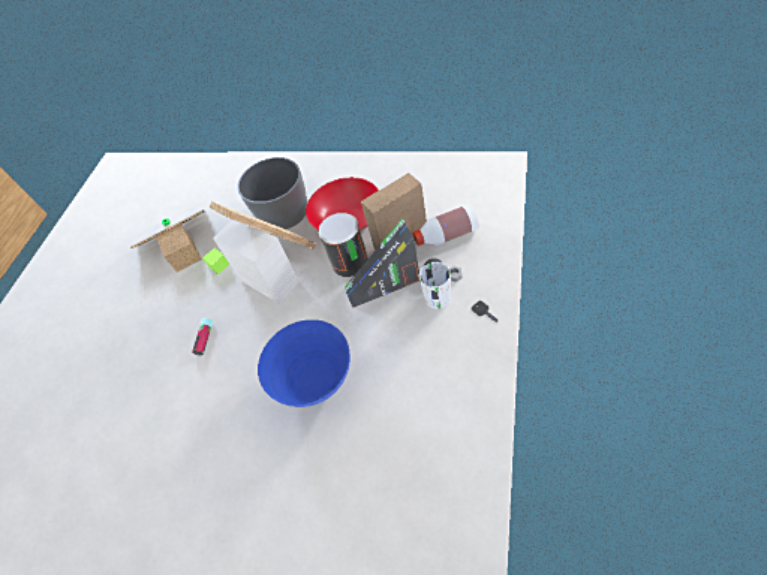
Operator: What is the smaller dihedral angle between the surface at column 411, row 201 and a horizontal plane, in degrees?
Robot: 89
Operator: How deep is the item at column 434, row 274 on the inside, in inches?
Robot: 3
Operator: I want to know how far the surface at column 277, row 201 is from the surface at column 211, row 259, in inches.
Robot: 7
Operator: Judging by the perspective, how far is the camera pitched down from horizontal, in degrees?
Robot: 54
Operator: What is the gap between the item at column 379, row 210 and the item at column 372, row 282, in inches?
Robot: 1
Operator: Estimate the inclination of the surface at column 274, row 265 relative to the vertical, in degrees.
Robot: 0
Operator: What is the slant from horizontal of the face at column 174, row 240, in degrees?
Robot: 0
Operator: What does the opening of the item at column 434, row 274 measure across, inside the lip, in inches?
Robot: 2
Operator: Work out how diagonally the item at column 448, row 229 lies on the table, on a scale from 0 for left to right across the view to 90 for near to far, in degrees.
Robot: 20
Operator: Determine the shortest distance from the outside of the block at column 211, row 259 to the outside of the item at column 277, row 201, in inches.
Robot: 4
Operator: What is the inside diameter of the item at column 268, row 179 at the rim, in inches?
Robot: 5
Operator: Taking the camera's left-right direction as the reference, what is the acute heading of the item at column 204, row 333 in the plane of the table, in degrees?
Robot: 86
